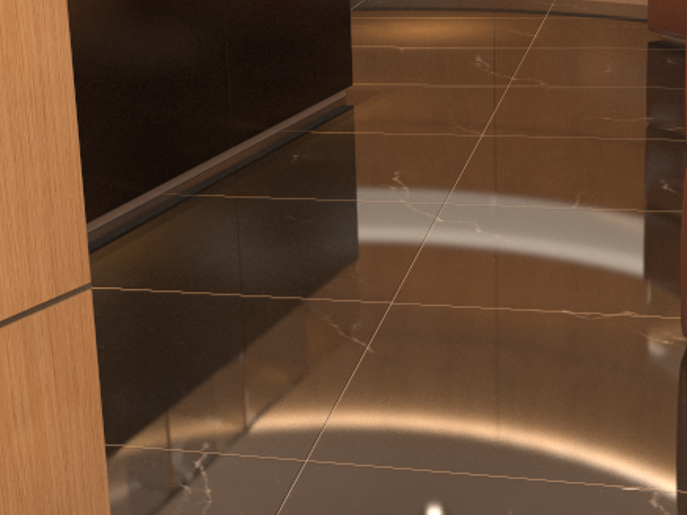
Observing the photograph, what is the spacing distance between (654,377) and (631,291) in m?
0.62

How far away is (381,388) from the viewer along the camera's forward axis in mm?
3588

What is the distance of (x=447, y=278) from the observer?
14.2 feet

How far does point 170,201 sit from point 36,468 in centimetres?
362

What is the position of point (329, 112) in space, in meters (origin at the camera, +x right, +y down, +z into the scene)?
(-0.07, -0.68, 6.50)

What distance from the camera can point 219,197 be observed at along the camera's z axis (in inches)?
207

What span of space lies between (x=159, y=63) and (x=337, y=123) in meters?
1.34

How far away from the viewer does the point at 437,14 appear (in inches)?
355

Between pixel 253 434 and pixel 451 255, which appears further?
pixel 451 255

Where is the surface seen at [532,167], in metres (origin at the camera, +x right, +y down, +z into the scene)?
(0.74, -0.36, 5.49)

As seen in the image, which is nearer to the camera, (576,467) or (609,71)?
(576,467)

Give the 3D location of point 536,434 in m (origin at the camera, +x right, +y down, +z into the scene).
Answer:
(0.45, 0.41, 3.32)

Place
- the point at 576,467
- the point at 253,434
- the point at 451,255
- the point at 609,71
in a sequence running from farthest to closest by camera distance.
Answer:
the point at 609,71
the point at 451,255
the point at 253,434
the point at 576,467

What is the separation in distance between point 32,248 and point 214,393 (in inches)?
81.1

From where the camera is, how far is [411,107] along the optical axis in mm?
6528

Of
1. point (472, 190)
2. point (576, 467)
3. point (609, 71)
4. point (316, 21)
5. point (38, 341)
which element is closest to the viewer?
point (38, 341)

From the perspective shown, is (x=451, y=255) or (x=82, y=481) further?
(x=451, y=255)

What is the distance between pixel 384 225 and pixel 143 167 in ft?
3.08

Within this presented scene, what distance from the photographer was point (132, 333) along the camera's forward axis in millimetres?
3992

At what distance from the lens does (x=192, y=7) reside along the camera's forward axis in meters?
5.30

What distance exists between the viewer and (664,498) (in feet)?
9.91

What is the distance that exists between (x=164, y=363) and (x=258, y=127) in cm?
230

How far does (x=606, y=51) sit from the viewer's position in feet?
25.1
